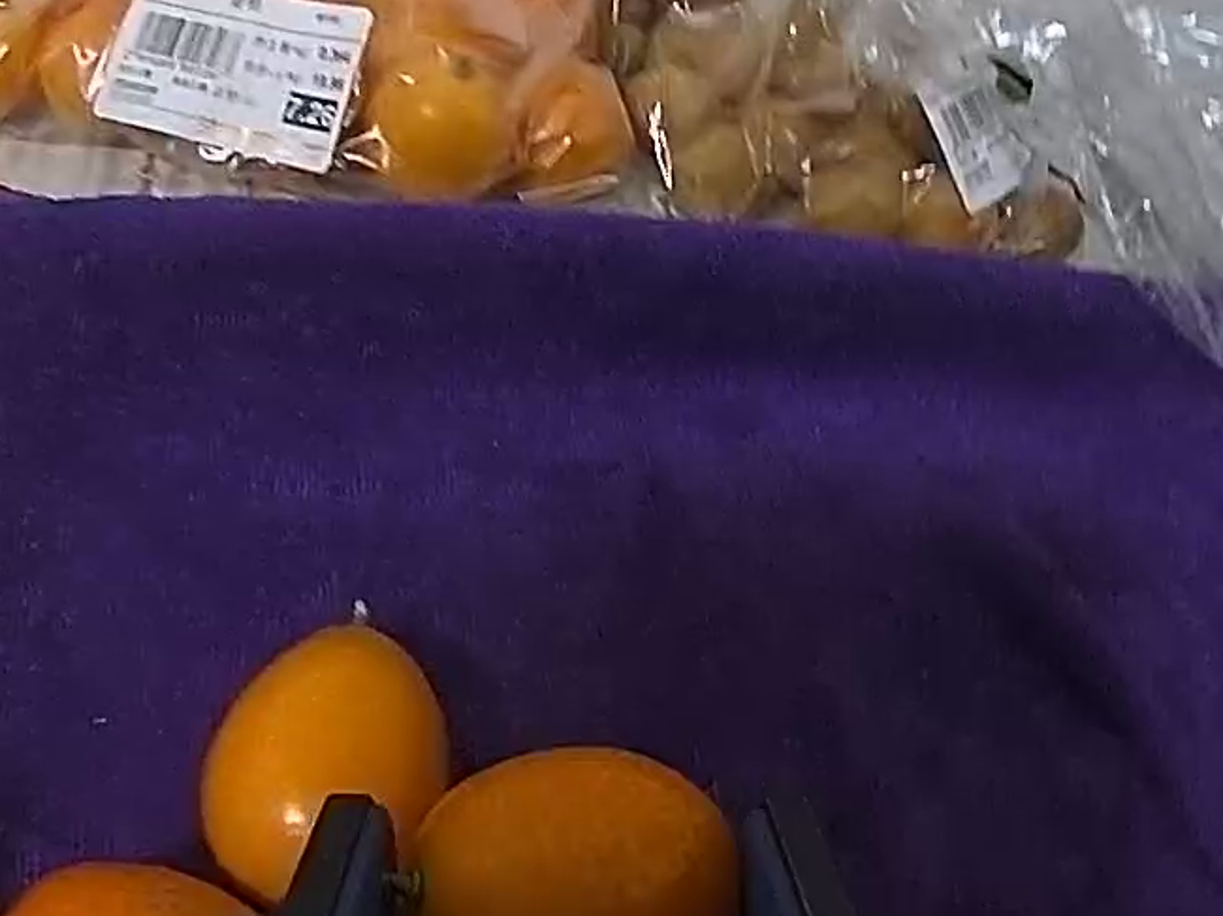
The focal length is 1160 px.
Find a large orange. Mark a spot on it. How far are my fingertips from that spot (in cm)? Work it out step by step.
Where the fingertips would meet: pixel (563, 837), depth ≈ 13.1 cm
Large orange: pixel (337, 710), depth ≈ 14.3 cm
Forward = object depth − fingertip depth = 14.3 − 13.1 = 1.2 cm
Right of the fingertips ≈ -2.8 cm
Down from the fingertips ≈ -1.3 cm
Distance = √(forward² + right² + down²) = √(1.2² + (-2.8)² + (-1.3)²) = 3.3 cm
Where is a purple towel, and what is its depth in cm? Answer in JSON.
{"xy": [934, 548], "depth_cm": 21.8}
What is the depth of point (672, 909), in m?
0.112
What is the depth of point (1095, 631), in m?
0.214
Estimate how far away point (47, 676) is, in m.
0.163
